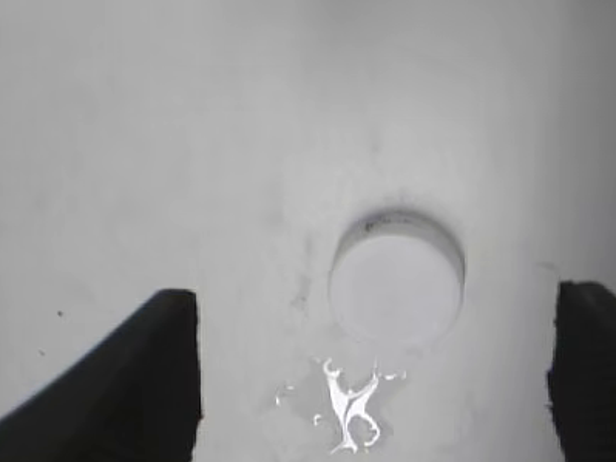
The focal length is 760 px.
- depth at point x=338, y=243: 22.5 centimetres
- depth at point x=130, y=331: 10.4 centimetres
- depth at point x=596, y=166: 20.0 centimetres
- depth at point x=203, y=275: 23.9 centimetres
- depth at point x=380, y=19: 19.6 centimetres
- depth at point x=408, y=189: 21.4 centimetres
